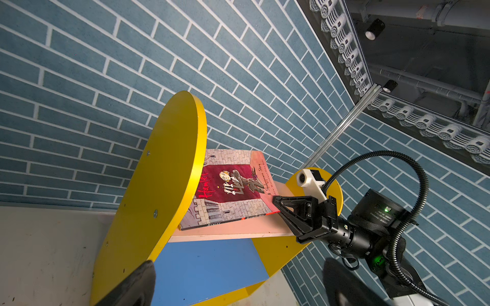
> What's the approach distance from the fingertips to the book? Tell me briefly.
19.4 centimetres or so.
